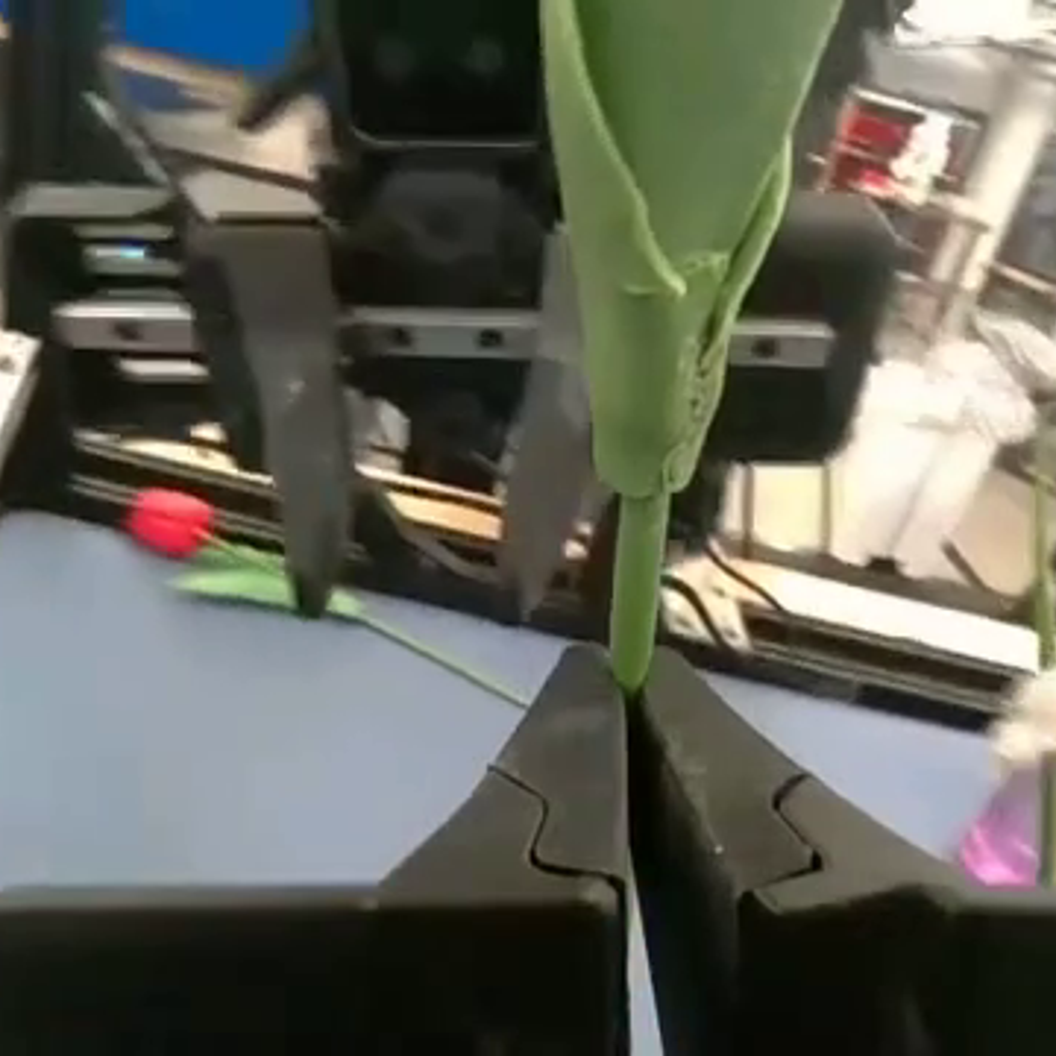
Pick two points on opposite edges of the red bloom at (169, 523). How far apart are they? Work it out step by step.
Real size ≈ 4.5 cm
Edge pixels: (133, 511), (209, 536)
Size in pixels = √((209 - 133)² + (536 - 511)²) = 80 px
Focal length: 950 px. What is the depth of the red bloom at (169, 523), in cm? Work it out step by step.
Distance from the camera = focal length · real size / size in pixels = 950 · 4.5 / 80 = 53.4 cm
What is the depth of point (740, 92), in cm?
7.2
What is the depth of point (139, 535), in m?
0.546
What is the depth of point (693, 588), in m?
0.628
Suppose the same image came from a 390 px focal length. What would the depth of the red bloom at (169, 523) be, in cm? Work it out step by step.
Distance from the camera = focal length · real size / size in pixels = 390 · 4.5 / 80 = 21.9 cm
